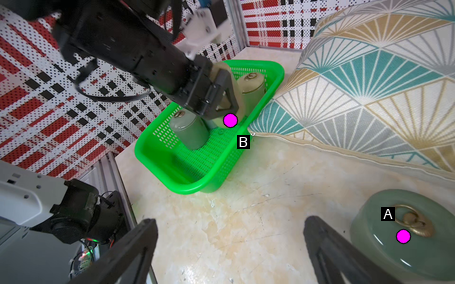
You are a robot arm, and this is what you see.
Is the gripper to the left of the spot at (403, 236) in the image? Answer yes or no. Yes.
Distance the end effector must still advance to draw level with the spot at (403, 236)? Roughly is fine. 41 mm.
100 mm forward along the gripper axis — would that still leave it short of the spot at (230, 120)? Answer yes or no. Yes.
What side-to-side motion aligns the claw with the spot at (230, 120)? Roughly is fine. 3 mm to the right.
